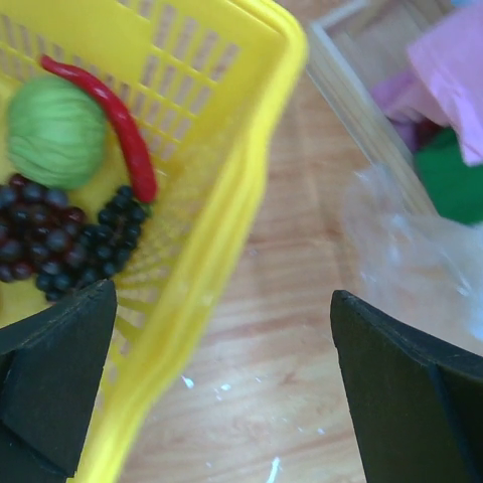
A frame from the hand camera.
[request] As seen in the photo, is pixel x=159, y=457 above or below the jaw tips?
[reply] below
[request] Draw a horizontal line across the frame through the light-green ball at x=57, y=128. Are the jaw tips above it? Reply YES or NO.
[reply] NO
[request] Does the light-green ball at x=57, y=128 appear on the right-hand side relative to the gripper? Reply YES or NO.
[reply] NO
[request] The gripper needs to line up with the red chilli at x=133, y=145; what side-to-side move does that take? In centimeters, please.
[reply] 8.9cm to the left
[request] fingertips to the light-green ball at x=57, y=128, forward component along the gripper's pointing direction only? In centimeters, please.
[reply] 19.3cm
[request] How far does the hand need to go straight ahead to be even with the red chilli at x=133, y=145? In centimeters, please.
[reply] 22.6cm
